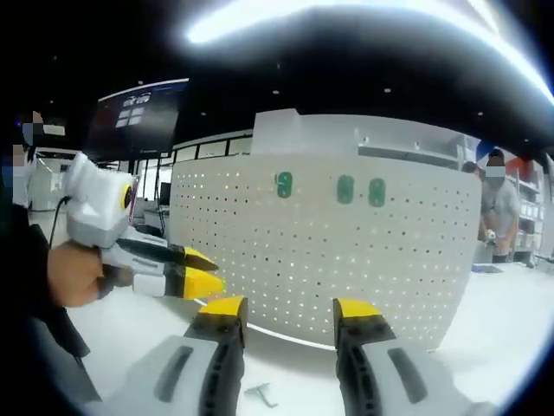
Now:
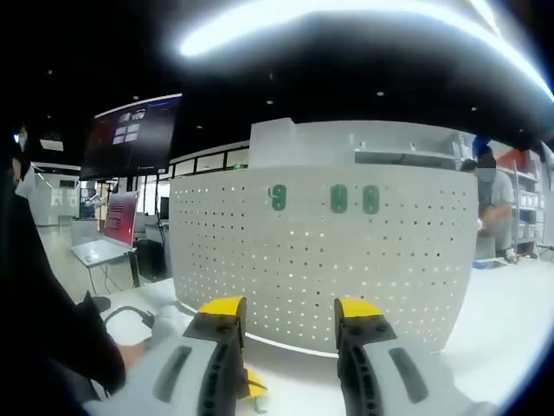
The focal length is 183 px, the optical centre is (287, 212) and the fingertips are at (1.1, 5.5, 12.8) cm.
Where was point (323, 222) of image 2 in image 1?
[328, 212]
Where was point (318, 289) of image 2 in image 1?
[319, 279]
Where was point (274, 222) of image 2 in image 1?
[279, 210]
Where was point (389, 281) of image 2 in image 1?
[389, 275]
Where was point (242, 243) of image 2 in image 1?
[244, 230]
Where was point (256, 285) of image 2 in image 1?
[256, 273]
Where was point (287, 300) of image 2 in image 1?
[287, 289]
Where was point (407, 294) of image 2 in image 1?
[407, 289]
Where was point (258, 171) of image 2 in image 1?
[264, 157]
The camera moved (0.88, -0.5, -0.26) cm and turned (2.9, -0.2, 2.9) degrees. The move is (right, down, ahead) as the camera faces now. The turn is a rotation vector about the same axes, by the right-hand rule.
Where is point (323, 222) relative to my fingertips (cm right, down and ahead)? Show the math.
In image 1: (328, 212)
Lens distortion: small
With the camera's turn undone = (328, 212) rotated by (-2.9, 0.2, -2.9) degrees = (329, 219)
Disparity in x = 329 − 323 = 6 px, too small to triangulate
Depth ≈ 29.2 cm
Right of the camera = (x − centre x) × depth / focal length = (323 − 287) × 29.2 / 183 = 5.7 cm
Down from the camera = (y − centre y) × depth / focal length = (222 − 212) × 29.2 / 183 = 1.6 cm
From the fingertips = (right, down, depth) − fingertips = (5.7, 1.6, 29.2) − (1.1, 5.5, 12.8) = (4.6, -3.9, 16.4) cm
If I closed now, would that point be between the fingertips? no
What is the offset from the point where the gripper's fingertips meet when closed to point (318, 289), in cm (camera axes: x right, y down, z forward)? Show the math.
In image 1: (319, 279)
Lens distortion: small
With the camera's turn undone = (319, 279) rotated by (-2.9, 0.2, -2.9) degrees = (324, 288)
Disparity in x = 324 − 318 = 6 px, too small to triangulate
Depth ≈ 29.3 cm
Right of the camera ≈ 5.4 cm
Down from the camera ≈ 13.2 cm
From the fingertips = (right, down, depth) − fingertips = (5.4, 13.2, 29.3) − (1.1, 5.5, 12.8) = (4.3, 7.7, 16.5) cm
If I closed now, would that point be between the fingertips? no
